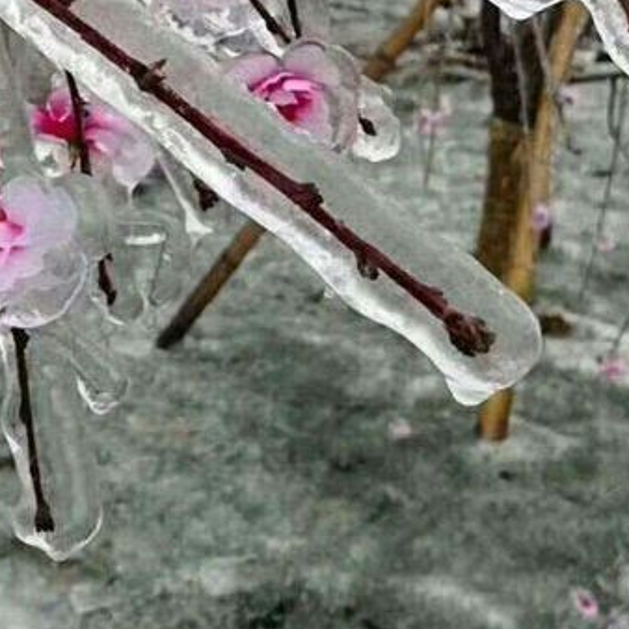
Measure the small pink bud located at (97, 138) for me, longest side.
2.6 cm.
